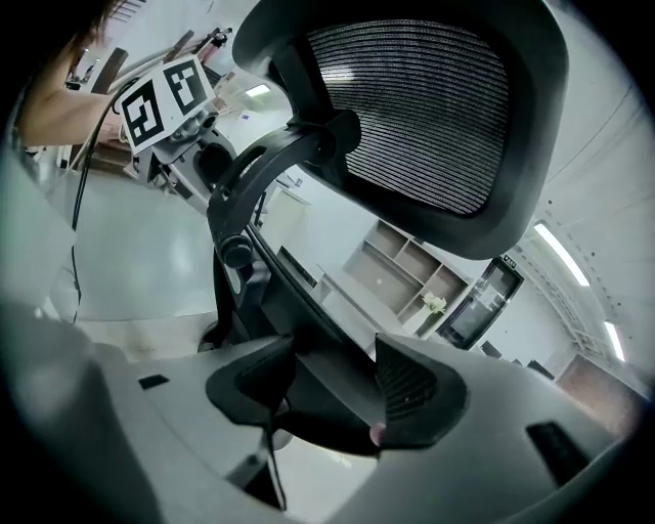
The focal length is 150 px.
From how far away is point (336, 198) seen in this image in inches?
58.35

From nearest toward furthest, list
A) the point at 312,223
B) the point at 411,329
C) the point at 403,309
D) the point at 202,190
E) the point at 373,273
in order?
the point at 202,190 → the point at 411,329 → the point at 403,309 → the point at 373,273 → the point at 312,223

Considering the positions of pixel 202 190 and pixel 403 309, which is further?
pixel 403 309

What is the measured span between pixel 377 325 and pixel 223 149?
1033mm

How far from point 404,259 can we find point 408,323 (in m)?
0.51

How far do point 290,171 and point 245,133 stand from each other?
310.9 cm

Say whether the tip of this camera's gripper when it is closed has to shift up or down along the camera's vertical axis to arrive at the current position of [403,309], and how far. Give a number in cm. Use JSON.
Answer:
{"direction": "down", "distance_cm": 34.7}

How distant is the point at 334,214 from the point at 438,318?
1.29m

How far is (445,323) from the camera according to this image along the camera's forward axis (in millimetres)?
3137

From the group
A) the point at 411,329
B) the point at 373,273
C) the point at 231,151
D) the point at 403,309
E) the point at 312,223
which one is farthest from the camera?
the point at 312,223

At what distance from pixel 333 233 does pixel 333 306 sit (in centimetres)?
70.4

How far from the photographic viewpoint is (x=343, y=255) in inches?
55.75

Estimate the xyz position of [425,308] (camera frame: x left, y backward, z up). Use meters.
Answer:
(-0.674, -0.964, -0.341)

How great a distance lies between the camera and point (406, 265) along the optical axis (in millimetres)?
1187

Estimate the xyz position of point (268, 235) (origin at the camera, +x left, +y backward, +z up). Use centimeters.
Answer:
(63.9, -155.4, 25.6)

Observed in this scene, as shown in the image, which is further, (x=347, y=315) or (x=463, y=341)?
(x=463, y=341)

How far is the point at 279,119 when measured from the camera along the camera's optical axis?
7.828 ft

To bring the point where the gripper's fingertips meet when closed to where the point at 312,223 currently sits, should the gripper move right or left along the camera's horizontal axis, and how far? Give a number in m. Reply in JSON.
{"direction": "left", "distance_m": 0.170}

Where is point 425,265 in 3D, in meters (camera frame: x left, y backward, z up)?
(-0.759, -1.113, -0.043)

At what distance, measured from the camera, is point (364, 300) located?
1095 millimetres

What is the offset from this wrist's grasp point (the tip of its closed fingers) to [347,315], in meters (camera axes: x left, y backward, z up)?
(-0.173, -1.266, -0.459)

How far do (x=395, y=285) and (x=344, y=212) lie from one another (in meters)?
0.81

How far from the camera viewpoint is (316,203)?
5.199ft

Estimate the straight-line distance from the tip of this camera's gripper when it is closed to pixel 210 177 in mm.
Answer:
250

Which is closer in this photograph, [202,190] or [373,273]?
[202,190]

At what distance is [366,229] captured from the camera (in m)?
1.31

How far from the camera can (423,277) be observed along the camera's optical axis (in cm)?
111.7
